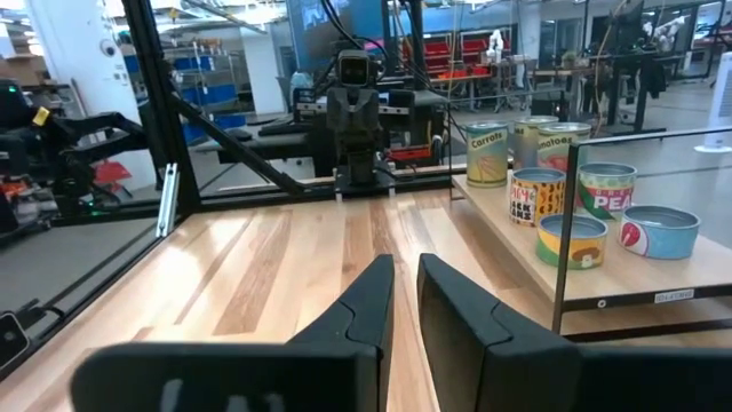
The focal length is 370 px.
How big is the sideways gap from the hand to the can at (538, 182), and which way?
A) 187 mm right
B) 187 mm left
A)
Given the gripper's current pointing direction, how far ahead of the fingertips is the can at (538, 182)?
A) 475 mm
B) 321 mm
C) 218 mm
D) 701 mm
B)
